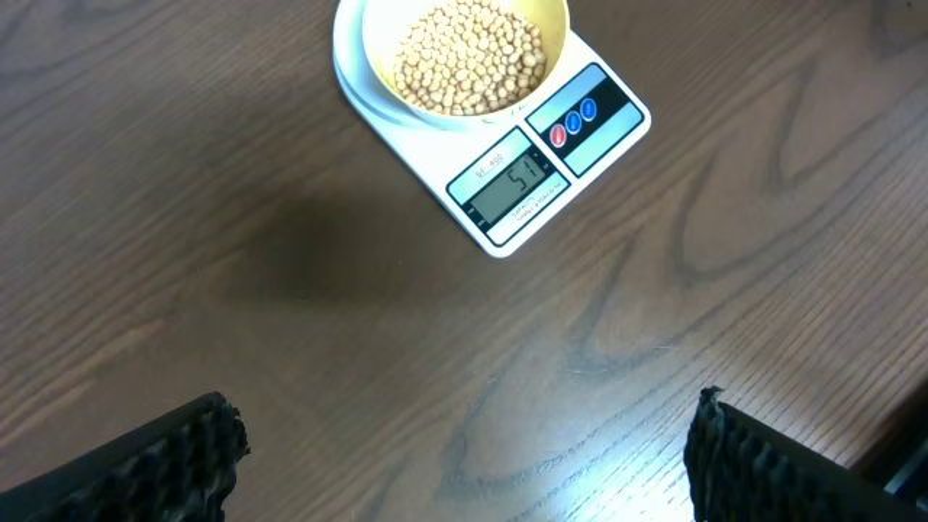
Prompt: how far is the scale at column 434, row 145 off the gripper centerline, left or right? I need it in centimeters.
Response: left by 2

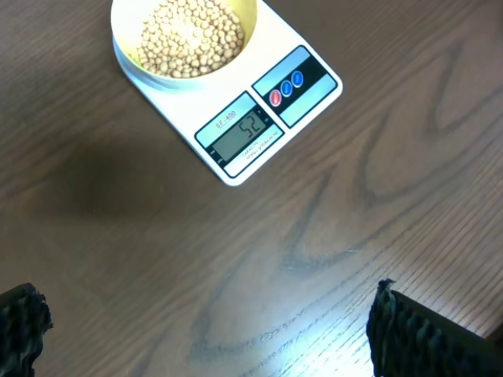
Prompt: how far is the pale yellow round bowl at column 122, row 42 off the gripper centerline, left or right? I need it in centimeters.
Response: left by 8

